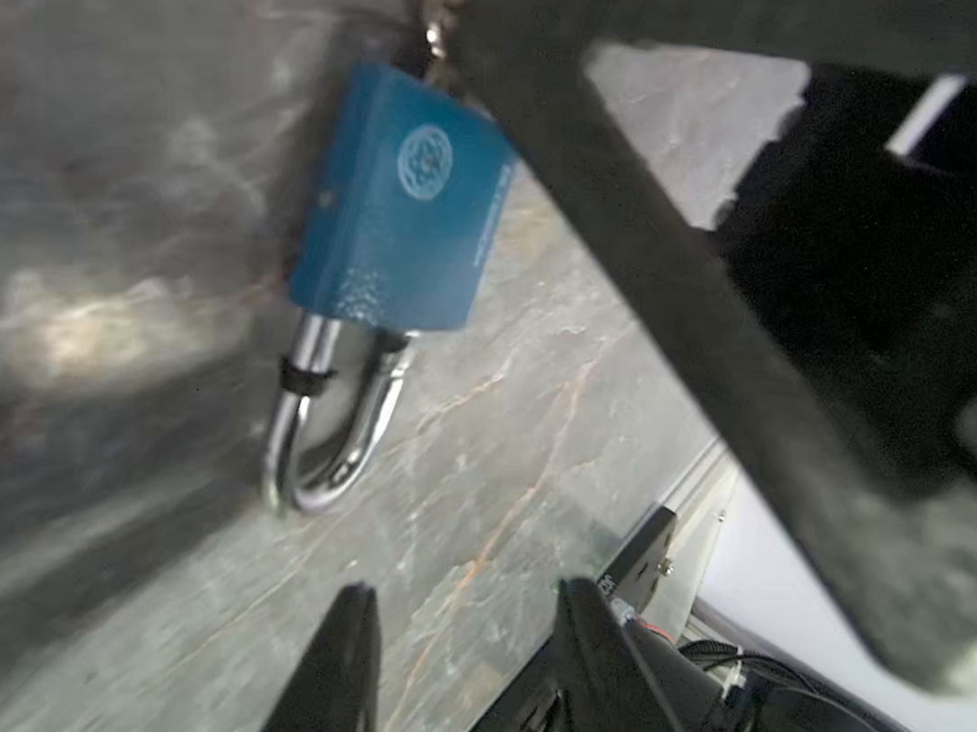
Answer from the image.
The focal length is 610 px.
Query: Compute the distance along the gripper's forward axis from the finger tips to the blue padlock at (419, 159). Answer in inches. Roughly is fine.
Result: 1 in.
